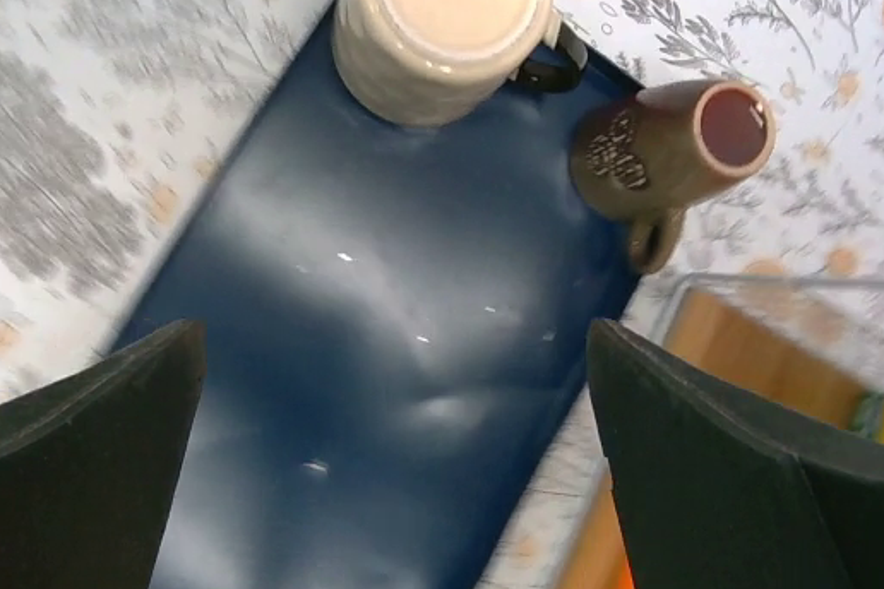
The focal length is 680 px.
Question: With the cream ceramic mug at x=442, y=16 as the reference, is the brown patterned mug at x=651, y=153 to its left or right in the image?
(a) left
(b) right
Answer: (b)

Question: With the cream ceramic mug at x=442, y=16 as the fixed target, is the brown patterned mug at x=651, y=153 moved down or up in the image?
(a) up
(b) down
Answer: (a)

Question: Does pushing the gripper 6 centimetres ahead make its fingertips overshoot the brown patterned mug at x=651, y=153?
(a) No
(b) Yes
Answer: (a)

